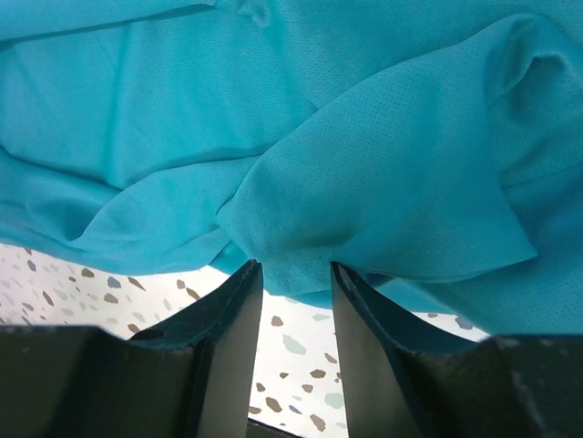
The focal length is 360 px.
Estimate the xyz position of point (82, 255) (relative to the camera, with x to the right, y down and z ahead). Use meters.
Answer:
(-0.163, 0.023, 0.268)

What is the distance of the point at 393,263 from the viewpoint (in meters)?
0.138

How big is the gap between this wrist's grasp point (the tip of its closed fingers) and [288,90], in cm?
7.8

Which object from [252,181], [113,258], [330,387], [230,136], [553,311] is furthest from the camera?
[330,387]

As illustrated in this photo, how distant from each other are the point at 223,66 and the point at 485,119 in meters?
0.115

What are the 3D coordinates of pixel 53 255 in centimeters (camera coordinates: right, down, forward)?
(-21.7, 2.7, 31.3)

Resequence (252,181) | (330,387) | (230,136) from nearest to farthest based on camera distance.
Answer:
(252,181) → (230,136) → (330,387)

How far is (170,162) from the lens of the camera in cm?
20.7

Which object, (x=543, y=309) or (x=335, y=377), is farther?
(x=335, y=377)

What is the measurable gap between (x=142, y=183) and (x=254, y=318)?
5.16 inches

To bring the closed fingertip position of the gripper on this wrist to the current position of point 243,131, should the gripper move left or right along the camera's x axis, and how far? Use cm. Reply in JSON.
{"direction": "left", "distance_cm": 2.6}

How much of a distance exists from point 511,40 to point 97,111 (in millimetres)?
212

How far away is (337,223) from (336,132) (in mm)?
37

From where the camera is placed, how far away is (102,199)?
233 mm

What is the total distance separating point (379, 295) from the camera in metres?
0.102

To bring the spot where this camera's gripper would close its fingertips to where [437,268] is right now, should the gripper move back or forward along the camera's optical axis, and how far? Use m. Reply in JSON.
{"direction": "back", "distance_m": 0.019}

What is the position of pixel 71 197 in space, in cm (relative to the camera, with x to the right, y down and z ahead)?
(-15.3, -1.8, 23.8)

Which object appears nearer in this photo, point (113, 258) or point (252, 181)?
point (252, 181)

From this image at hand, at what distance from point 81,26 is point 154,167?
0.252 ft

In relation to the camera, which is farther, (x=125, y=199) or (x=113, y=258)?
(x=113, y=258)

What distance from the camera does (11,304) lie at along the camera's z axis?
43.8 cm

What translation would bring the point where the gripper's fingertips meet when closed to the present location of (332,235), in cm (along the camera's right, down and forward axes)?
(1.6, -1.3, 0.4)

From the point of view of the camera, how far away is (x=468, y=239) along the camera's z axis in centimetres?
12.4

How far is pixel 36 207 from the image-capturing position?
239 mm

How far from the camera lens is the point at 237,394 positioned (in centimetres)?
8.8

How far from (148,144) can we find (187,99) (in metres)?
0.042

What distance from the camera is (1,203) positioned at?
0.292m
